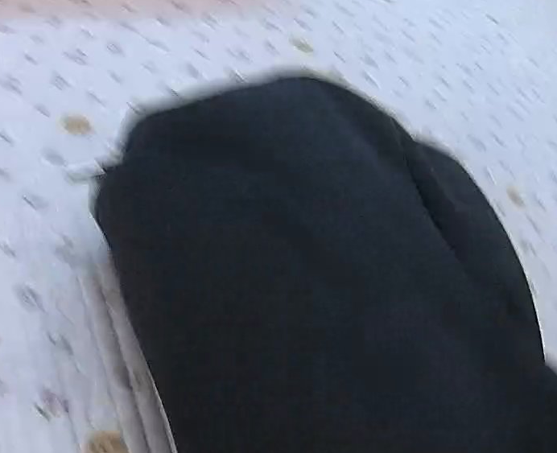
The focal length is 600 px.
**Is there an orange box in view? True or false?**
false

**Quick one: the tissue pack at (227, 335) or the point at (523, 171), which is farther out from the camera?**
not in view

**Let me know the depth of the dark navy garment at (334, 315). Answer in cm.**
26.0

